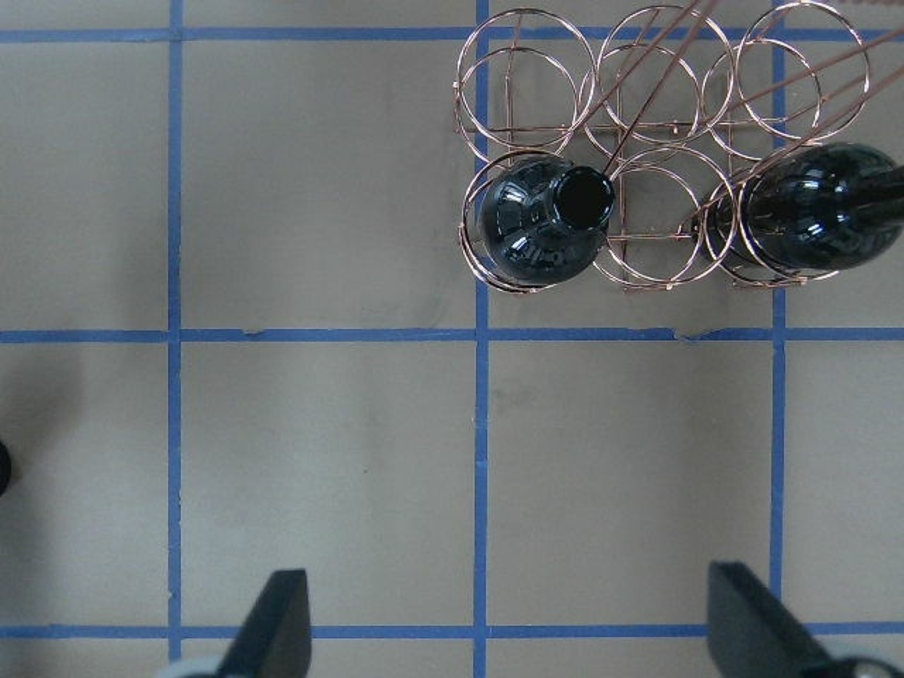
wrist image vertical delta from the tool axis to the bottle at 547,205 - 0.104 meters up.
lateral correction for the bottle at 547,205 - Right.
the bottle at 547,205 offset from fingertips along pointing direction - 0.122 meters.
